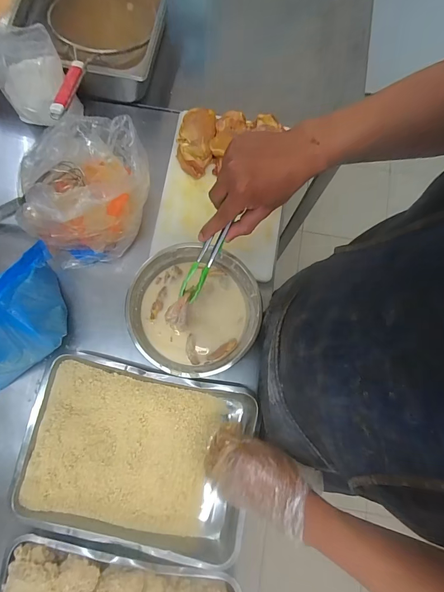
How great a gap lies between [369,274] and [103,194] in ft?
1.30

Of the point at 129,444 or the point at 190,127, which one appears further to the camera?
the point at 190,127

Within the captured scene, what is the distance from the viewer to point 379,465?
0.25m

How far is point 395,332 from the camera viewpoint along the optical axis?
0.26 meters

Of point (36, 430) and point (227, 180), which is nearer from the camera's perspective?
point (227, 180)

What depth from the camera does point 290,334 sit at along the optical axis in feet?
1.24

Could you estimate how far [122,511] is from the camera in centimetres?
51.3

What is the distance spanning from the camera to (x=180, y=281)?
2.010 feet

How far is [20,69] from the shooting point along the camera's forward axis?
22.85 inches

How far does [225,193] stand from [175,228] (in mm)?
250

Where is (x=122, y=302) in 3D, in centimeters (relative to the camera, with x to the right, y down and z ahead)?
(-20.9, 1.5, 65.1)

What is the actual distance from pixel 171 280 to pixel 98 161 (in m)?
0.24

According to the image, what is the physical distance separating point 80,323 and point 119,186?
0.909 feet

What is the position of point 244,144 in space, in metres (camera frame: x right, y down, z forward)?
(0.023, -0.177, 0.403)

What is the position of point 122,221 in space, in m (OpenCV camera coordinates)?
(-0.181, -0.131, 0.572)

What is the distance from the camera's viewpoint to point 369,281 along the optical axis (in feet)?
0.95

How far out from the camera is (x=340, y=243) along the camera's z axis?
1618 mm

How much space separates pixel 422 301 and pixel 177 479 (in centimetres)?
48.2

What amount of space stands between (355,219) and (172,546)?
1454 mm

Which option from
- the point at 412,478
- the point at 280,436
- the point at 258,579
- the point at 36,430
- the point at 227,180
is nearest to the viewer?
the point at 412,478

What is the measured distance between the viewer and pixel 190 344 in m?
0.58

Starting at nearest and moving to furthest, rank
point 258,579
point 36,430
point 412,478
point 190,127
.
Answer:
point 412,478 < point 36,430 < point 190,127 < point 258,579
